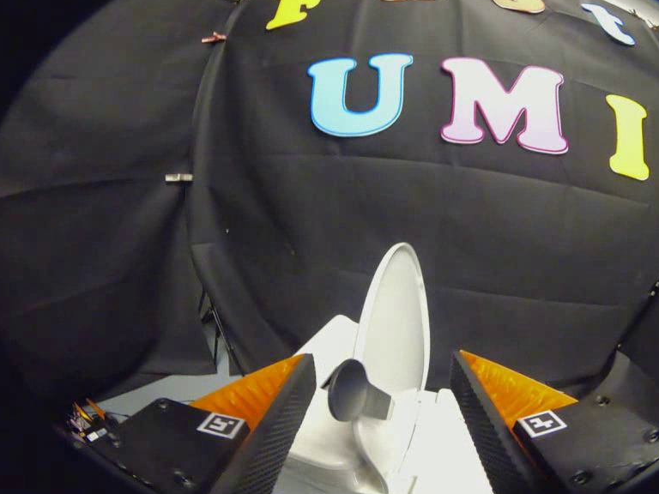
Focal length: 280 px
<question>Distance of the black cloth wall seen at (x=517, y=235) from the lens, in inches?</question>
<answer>About 24.1 inches</answer>
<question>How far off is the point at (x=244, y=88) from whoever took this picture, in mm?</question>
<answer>About 821 millimeters</answer>
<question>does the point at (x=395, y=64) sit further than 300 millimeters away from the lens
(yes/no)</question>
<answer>Yes</answer>
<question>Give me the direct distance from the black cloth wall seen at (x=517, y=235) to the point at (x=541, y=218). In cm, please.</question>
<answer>About 8.6 centimeters</answer>
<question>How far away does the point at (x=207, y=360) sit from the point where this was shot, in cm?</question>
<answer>About 116.2 centimeters</answer>
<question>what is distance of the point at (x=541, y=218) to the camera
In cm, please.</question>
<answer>About 57.6 centimeters</answer>
